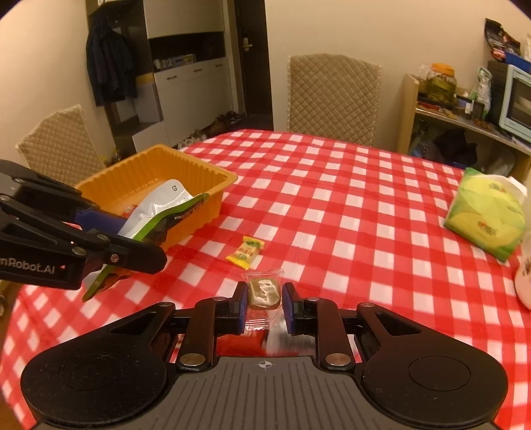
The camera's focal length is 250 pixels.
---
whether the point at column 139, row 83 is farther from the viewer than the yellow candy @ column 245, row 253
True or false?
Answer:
True
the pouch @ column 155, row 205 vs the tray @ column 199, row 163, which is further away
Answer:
Probably the tray.
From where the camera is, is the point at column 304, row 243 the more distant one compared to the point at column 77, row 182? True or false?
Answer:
False
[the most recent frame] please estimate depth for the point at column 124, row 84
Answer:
Around 1637 mm.
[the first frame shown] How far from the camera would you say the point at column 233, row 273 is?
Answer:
That's 290 mm.
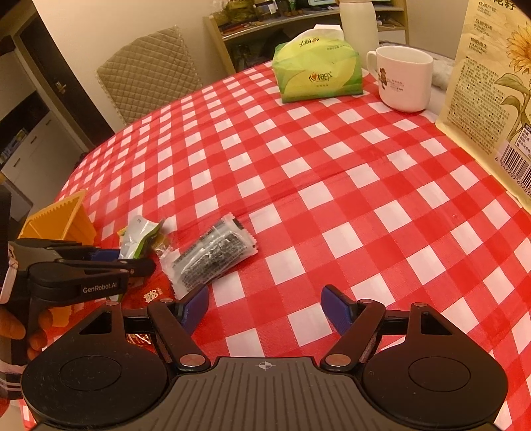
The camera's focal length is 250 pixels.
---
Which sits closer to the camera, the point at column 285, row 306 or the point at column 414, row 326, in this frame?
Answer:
I'd say the point at column 414, row 326.
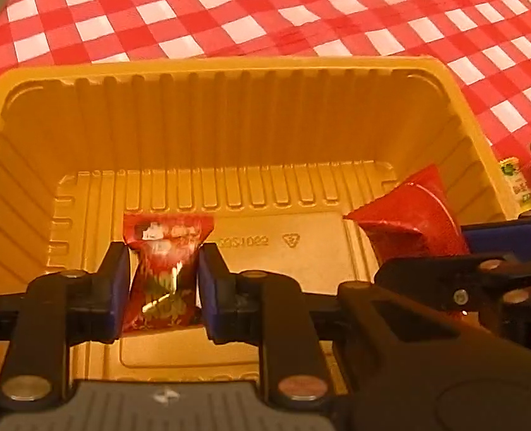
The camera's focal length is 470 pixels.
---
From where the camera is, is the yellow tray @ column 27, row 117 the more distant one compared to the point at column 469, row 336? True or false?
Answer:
True
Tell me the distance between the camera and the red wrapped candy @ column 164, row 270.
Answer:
Its depth is about 142 mm.
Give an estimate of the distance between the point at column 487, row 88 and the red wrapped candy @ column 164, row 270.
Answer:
Just about 336 mm.
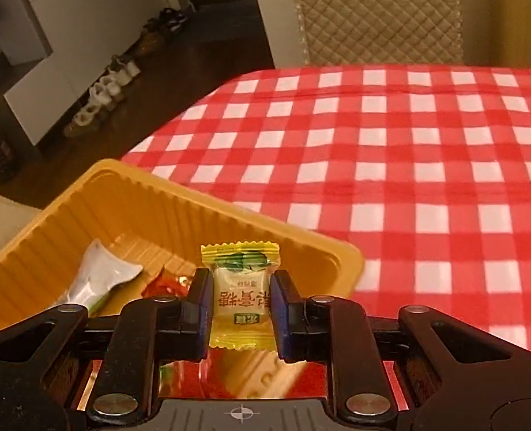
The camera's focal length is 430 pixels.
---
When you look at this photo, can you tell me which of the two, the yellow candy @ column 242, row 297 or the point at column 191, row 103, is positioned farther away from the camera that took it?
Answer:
The point at column 191, row 103, it's more distant.
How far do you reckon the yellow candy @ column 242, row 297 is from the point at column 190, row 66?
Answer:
Best guess: 2393 mm.
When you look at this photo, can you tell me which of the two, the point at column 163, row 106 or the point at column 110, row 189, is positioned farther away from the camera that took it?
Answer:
The point at column 163, row 106 is the farther one.
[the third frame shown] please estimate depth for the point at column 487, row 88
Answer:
Around 363 mm.
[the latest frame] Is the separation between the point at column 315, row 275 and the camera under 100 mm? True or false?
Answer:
False
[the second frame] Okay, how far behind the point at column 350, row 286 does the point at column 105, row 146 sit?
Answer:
About 329 mm.
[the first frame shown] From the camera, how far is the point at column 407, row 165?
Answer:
471 mm or so.
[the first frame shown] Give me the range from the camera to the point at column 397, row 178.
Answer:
Looks like 434 mm.
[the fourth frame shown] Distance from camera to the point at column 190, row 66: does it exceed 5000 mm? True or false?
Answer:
False
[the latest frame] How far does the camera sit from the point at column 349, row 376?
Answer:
69 mm or so.
